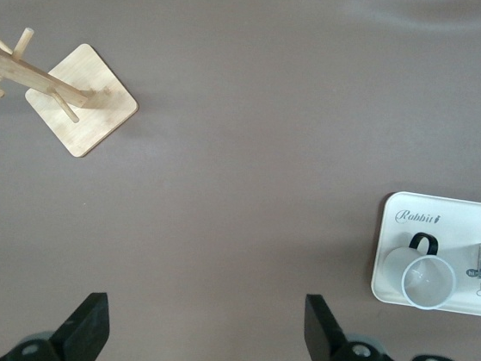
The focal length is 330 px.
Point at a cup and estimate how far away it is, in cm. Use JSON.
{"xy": [424, 277], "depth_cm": 64.7}
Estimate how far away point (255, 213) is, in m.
0.655
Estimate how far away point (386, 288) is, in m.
0.652
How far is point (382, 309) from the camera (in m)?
0.663
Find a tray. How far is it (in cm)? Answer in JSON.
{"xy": [462, 225], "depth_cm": 65.3}
